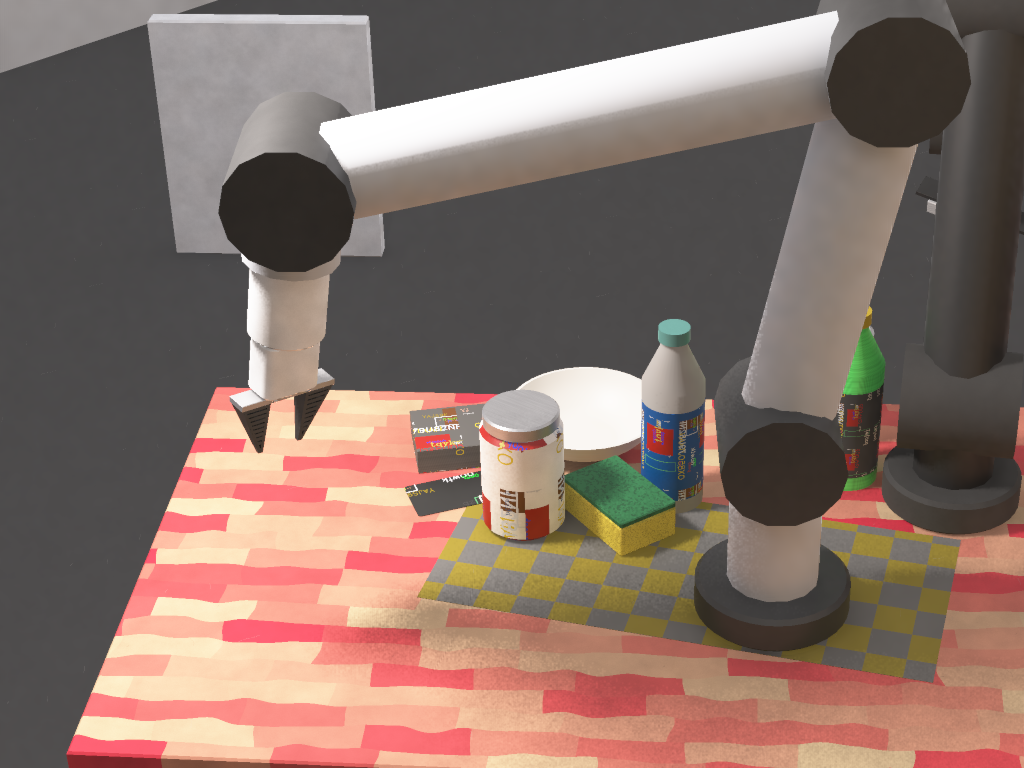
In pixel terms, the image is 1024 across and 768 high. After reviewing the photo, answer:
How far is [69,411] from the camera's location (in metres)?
3.679

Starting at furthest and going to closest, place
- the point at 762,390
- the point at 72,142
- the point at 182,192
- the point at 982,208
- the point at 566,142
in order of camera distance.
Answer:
1. the point at 72,142
2. the point at 182,192
3. the point at 982,208
4. the point at 762,390
5. the point at 566,142

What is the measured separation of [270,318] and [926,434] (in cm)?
63.4

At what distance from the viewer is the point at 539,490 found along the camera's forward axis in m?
1.907

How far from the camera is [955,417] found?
6.168ft

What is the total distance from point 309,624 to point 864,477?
56.3cm

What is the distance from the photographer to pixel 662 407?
6.270 ft

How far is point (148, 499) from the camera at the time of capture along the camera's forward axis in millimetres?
3433

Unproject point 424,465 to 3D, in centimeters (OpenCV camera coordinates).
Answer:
(-8.8, 8.2, 203.8)

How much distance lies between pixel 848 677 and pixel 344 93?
2.431 metres

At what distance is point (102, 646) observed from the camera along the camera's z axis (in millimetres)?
3101

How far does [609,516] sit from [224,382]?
76.66 inches

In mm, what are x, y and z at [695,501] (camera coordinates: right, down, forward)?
(178, 114, 1975)

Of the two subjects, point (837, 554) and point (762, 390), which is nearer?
point (762, 390)

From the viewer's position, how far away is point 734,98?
1545mm

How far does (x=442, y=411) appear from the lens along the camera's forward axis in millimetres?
2090

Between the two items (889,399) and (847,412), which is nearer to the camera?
(847,412)
